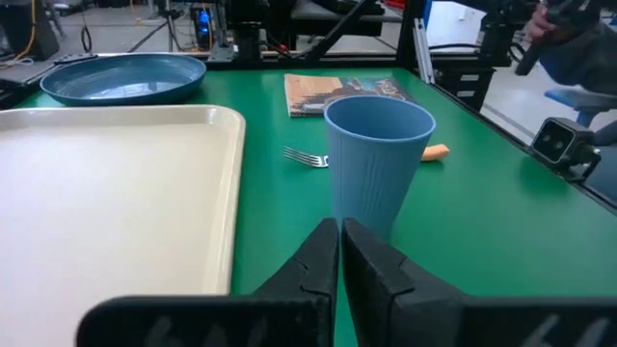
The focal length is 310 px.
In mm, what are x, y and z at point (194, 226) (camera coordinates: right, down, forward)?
(-105, 46, 280)

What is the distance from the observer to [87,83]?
0.56 m

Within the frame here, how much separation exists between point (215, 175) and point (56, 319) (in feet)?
0.60

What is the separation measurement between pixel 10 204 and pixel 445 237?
41.1cm

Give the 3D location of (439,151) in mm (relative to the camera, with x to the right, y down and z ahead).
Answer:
(158, -30, 384)

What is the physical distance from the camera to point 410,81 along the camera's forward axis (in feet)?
2.18

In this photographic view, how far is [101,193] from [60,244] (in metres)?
0.07

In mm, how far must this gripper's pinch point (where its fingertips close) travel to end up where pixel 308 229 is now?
180

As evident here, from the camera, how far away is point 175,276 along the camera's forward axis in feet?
0.78

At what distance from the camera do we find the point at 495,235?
0.29 metres

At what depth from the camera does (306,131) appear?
451 mm

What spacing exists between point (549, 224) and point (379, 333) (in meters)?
0.32

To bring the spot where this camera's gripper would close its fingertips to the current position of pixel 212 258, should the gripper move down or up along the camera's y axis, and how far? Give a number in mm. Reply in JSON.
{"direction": "down", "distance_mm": 48}

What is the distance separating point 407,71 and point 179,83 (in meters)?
0.50

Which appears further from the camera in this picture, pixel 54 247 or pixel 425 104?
pixel 425 104

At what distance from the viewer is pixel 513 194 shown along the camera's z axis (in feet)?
1.12

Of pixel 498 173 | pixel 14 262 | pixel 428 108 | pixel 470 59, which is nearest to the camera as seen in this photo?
pixel 14 262

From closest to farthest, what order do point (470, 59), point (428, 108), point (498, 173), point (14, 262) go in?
point (14, 262) < point (498, 173) < point (428, 108) < point (470, 59)

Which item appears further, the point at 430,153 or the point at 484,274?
the point at 430,153

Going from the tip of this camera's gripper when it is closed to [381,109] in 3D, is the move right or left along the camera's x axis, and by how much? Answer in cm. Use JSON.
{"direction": "right", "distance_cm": 4.9}

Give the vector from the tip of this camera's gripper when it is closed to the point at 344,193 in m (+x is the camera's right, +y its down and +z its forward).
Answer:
(0.016, -0.006, 0.136)

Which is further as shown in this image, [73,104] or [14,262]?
[73,104]

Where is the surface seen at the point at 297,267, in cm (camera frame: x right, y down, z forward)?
(-0.3, 2.0, 6.9)

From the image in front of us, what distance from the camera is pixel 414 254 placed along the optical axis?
0.27 metres

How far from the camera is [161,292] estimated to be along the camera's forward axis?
22.4 cm

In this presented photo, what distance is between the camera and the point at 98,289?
8.83 inches

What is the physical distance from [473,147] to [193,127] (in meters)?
0.39
